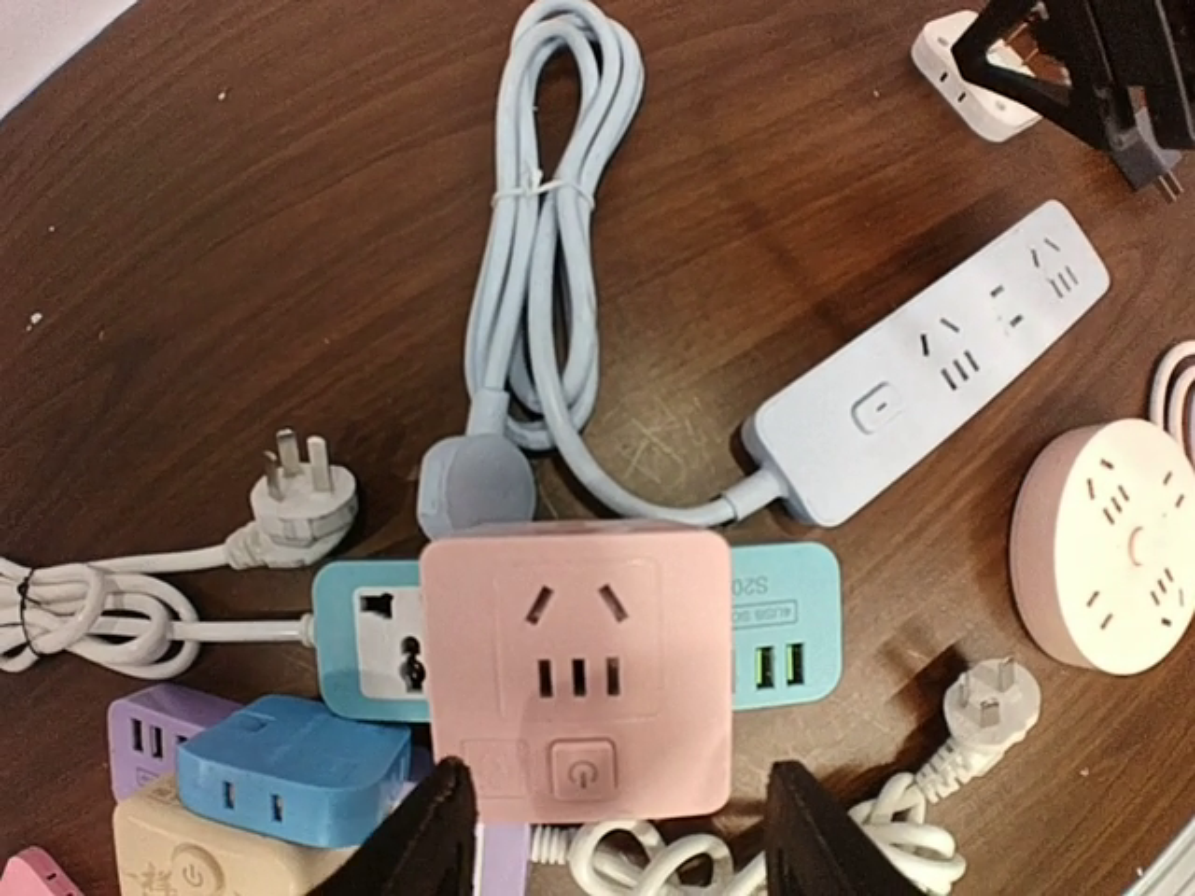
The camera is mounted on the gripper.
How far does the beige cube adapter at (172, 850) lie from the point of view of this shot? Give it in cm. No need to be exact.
11 centimeters from the camera.

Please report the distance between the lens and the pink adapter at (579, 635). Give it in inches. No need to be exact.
Roughly 5 inches from the viewpoint.

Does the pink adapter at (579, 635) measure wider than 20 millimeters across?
yep

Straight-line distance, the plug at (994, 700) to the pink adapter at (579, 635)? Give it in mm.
It comes to 148 millimeters.

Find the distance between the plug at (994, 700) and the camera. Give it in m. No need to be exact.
The plug at (994, 700) sits about 0.17 meters away.

